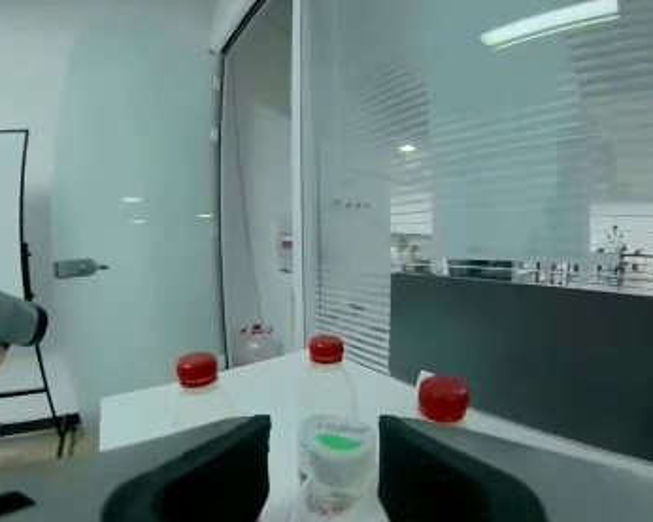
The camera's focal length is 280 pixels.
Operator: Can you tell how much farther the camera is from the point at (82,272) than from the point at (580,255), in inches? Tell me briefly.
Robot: By about 23.5 inches.
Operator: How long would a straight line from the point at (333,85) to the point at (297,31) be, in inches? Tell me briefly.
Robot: 13.5 inches
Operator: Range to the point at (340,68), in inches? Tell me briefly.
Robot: I'd estimate 30.4 inches.
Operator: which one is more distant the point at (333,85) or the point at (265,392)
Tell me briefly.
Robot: The point at (333,85) is more distant.
